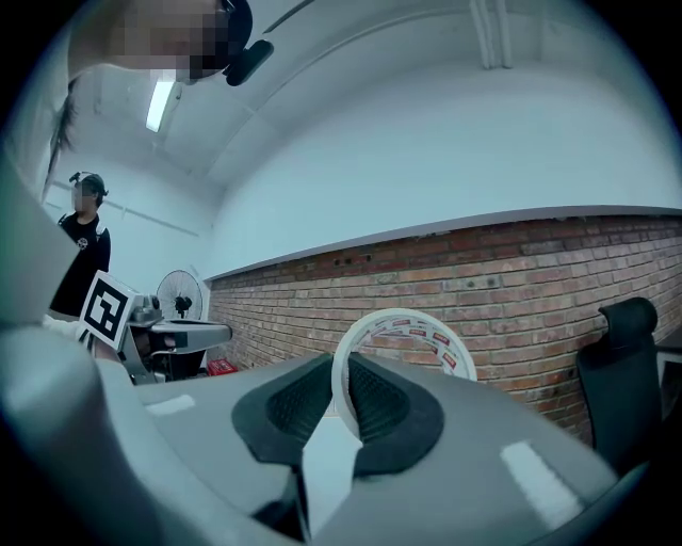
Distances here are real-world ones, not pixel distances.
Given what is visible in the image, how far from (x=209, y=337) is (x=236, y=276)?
1.865 m

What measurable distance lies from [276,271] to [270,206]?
587mm

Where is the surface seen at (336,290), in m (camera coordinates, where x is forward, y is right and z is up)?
(0.919, -0.024, -0.106)

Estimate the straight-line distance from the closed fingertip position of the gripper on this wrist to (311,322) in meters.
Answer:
0.912

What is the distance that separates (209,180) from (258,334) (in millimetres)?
3008

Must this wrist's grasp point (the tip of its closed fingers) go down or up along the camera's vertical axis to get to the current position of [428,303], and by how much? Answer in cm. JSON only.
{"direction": "down", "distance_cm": 8.5}

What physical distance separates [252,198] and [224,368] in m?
1.786

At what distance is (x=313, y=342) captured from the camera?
3.023ft

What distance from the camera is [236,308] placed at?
5.114 feet

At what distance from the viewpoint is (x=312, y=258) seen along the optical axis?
107.3 cm

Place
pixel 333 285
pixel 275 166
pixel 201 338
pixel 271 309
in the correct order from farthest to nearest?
pixel 275 166
pixel 271 309
pixel 333 285
pixel 201 338

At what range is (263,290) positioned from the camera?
131.9 centimetres

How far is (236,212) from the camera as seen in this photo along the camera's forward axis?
5.931 feet

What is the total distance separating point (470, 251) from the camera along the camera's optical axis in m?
0.602

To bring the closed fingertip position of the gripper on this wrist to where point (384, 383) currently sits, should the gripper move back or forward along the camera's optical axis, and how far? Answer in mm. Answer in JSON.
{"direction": "back", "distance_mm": 32}

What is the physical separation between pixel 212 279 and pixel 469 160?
117.23 inches

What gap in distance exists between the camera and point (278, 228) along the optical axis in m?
1.142

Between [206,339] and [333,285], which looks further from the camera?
[333,285]

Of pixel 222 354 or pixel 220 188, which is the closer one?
pixel 222 354

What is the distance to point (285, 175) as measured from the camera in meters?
1.315

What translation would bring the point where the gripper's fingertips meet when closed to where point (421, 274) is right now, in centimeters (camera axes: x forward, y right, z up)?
(59.0, 37.8, 4.1)

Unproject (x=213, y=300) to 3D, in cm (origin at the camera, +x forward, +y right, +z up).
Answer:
(203.7, -188.7, -41.9)

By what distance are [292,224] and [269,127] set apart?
5.573 feet

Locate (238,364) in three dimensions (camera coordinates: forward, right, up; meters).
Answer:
(1.361, -1.042, -0.940)

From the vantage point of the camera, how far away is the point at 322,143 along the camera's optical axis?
3.757 ft

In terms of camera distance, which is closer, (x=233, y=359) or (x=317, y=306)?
(x=317, y=306)

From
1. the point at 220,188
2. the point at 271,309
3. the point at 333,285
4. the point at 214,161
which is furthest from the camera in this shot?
the point at 220,188
